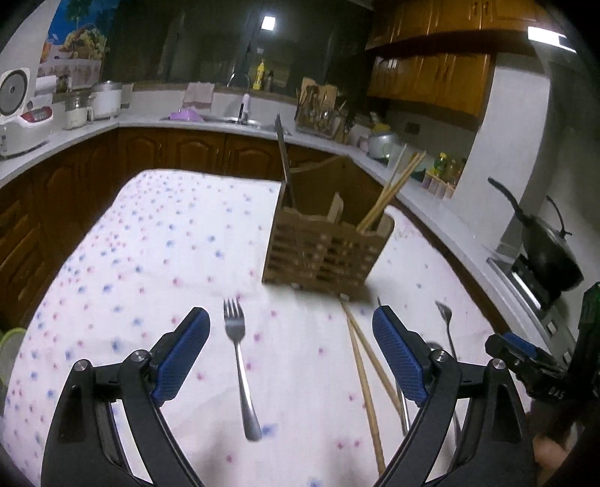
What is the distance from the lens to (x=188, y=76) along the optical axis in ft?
4.587

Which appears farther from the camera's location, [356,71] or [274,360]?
[356,71]

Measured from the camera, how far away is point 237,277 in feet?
1.043

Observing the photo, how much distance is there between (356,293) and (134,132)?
142.4cm

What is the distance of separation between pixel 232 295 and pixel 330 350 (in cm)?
14.2

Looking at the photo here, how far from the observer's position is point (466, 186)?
77.2 cm

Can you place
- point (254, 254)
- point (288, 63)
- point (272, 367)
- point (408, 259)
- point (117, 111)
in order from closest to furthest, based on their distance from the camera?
point (272, 367) → point (254, 254) → point (408, 259) → point (117, 111) → point (288, 63)

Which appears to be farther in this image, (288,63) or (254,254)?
(288,63)

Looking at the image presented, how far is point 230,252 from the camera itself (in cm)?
35.7

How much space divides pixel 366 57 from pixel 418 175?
1.254m

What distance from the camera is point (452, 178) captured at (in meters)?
1.014

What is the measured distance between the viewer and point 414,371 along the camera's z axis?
2.58 inches

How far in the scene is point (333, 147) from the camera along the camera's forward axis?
134.5 centimetres

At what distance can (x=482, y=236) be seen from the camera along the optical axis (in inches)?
26.91

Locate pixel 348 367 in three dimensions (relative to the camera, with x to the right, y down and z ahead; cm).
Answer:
(7.0, 14.2, 23.9)

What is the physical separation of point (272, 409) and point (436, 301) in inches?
14.36

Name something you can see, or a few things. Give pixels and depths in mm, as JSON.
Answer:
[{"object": "cloth-covered table", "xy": [158, 239], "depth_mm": 332}, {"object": "fork", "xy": [240, 367], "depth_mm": 211}, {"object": "wooden utensil holder", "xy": [323, 251], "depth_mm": 290}]

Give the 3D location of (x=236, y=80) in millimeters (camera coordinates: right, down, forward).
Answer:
(-403, -1268, 1404)
